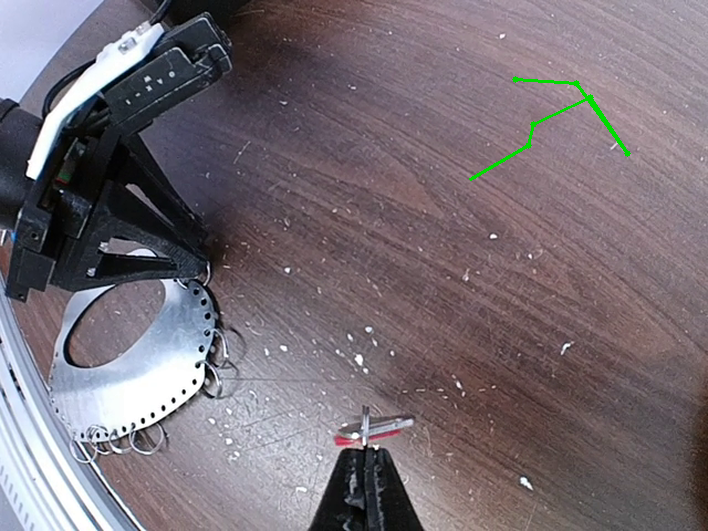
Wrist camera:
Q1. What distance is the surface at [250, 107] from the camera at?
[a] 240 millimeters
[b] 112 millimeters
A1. [a] 240 millimeters

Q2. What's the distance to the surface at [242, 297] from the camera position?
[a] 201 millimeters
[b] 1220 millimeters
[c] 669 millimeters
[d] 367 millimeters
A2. [a] 201 millimeters

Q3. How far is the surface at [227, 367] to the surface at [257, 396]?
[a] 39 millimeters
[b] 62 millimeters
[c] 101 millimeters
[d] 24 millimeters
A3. [d] 24 millimeters

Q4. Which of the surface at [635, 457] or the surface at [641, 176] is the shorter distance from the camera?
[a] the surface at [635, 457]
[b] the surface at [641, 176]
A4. [a] the surface at [635, 457]

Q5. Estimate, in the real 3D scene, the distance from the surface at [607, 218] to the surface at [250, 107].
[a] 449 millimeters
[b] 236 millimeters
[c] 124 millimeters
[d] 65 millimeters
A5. [b] 236 millimeters

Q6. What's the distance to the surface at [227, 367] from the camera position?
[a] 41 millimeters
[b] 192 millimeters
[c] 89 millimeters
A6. [b] 192 millimeters

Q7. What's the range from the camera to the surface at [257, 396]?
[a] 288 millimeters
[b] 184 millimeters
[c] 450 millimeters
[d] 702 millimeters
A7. [b] 184 millimeters

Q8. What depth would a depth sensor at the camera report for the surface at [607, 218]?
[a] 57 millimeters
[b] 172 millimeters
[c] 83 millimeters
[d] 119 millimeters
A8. [b] 172 millimeters

